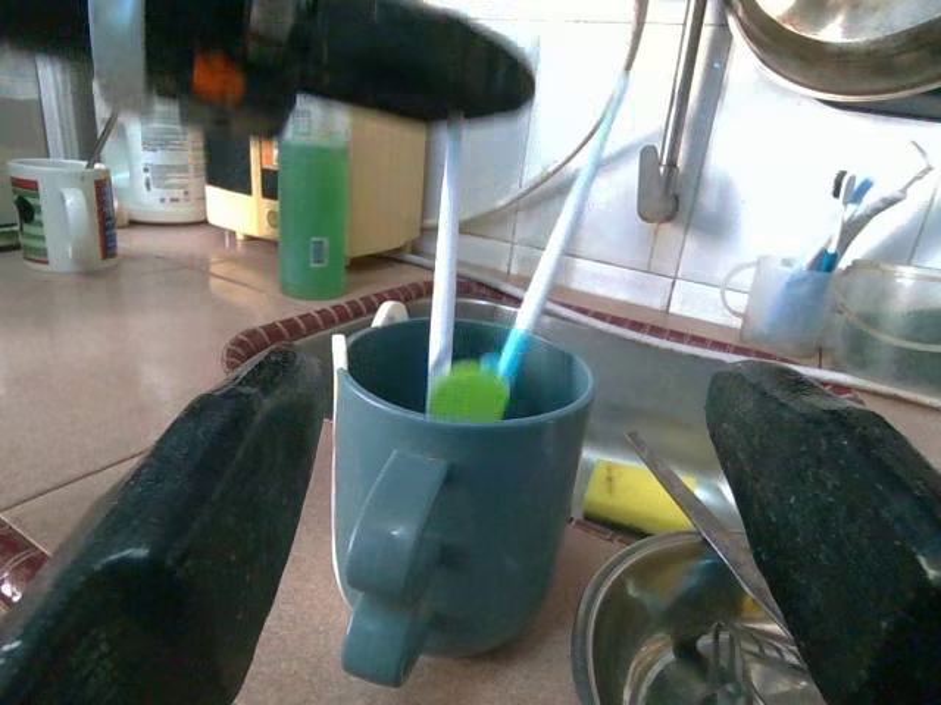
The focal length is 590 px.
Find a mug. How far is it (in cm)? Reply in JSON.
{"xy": [452, 510], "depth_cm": 15.0}
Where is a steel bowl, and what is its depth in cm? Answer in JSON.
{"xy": [838, 50], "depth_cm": 45.3}
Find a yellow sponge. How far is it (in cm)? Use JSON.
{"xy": [625, 495], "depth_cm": 52.9}
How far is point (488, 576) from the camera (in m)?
0.164
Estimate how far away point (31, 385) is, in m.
0.337
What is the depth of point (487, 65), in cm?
16.8
